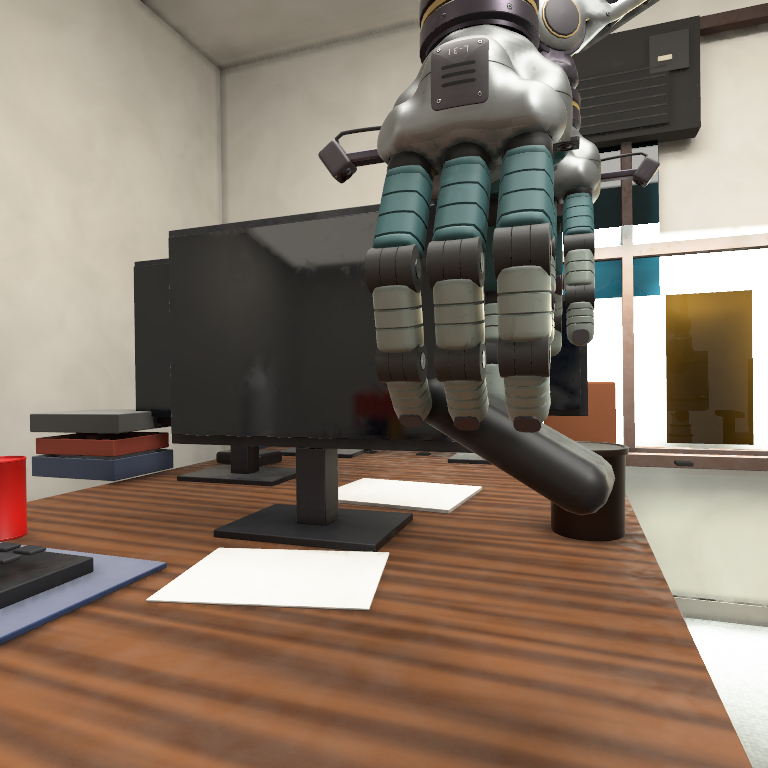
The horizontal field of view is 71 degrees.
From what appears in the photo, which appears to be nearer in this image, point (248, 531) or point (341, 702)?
point (341, 702)

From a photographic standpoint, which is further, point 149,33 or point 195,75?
point 195,75

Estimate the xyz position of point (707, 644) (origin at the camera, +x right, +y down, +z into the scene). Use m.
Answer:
(1.192, 0.960, 1.988)

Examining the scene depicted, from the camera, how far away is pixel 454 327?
0.982ft

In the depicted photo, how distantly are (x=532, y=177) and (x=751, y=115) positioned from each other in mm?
2486

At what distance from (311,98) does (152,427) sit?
6.967 ft

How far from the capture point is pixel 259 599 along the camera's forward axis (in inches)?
22.37

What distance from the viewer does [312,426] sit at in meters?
0.801

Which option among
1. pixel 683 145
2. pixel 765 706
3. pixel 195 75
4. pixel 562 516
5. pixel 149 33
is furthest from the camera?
pixel 195 75

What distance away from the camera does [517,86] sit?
1.020 feet

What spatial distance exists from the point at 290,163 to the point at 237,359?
227.9 centimetres

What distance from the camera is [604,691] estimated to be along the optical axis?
39.8 centimetres

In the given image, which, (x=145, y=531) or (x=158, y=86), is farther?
(x=158, y=86)

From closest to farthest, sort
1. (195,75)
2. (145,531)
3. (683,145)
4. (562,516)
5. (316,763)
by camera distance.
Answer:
(316,763) < (562,516) < (145,531) < (683,145) < (195,75)

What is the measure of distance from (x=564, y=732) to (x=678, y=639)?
7.38 inches

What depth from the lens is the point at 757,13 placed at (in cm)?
205.5

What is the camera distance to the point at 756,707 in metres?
1.606

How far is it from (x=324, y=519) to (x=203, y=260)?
0.451 meters

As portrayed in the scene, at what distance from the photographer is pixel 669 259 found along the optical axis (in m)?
2.238

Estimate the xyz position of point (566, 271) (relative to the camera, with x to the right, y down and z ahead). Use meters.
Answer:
(0.179, -0.110, 0.530)

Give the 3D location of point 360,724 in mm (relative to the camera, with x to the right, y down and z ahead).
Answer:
(-16, 229, 364)

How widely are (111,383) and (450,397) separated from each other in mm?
2241

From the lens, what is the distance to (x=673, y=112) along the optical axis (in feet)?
6.930
